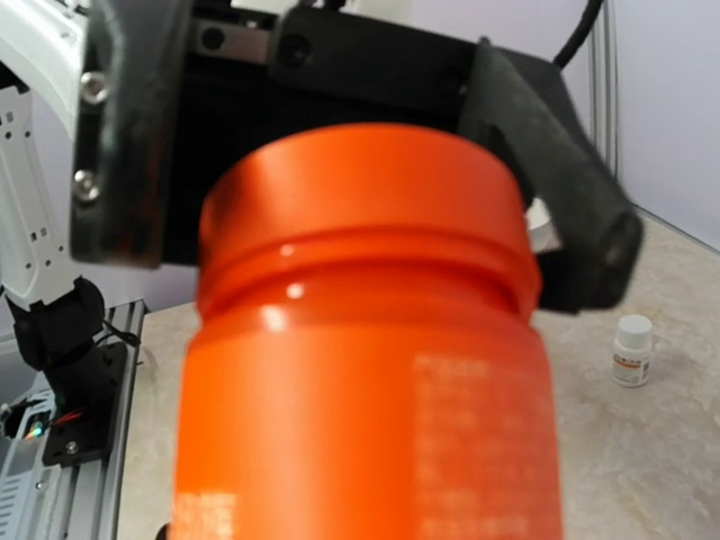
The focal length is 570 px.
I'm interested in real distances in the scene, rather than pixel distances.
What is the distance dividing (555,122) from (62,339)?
52.2 cm

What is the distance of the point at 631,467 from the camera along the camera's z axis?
39.9cm

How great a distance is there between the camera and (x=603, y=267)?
3.23 inches

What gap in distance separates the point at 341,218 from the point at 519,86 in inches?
2.78

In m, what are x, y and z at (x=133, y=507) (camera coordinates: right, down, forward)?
(-0.185, 0.199, 0.443)

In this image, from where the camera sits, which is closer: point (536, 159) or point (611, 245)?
point (611, 245)

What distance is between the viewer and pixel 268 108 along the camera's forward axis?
0.14 metres

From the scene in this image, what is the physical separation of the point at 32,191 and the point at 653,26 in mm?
769

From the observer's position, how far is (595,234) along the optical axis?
0.08 m

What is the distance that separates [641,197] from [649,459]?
21.55 inches

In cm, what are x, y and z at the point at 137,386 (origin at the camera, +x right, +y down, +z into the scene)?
(-23.8, 12.7, 60.1)

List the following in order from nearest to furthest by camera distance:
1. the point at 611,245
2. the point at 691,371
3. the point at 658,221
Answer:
the point at 611,245 < the point at 691,371 < the point at 658,221

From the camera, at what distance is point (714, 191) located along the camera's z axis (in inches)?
26.37

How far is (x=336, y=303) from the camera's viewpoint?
0.06 meters

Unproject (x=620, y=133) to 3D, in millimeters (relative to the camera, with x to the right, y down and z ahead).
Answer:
(419, -216, 842)

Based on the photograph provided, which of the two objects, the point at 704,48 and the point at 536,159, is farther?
the point at 704,48

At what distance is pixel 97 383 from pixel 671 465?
540mm

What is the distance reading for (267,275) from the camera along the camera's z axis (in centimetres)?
6.5

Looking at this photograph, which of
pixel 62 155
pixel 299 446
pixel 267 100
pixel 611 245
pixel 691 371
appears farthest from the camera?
pixel 62 155

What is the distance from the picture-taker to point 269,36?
0.13 metres

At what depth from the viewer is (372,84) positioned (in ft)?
0.44

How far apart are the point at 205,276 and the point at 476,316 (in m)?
0.04
